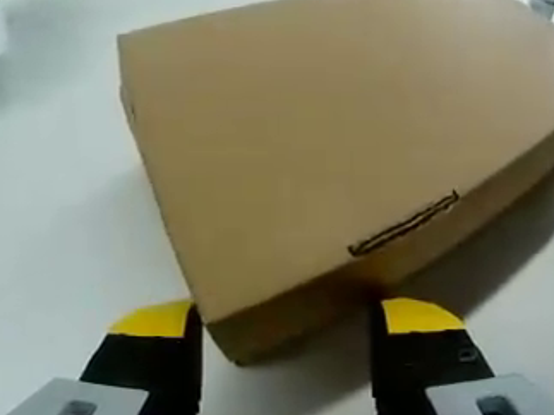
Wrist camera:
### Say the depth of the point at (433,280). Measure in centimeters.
18.0 cm.

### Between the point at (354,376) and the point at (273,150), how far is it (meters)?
0.111 m.

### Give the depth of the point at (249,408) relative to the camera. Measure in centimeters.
14.5 cm.

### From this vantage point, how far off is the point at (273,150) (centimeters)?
11.4 cm.

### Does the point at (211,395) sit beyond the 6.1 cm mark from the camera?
Yes.

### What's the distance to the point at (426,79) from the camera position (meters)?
0.136 m.

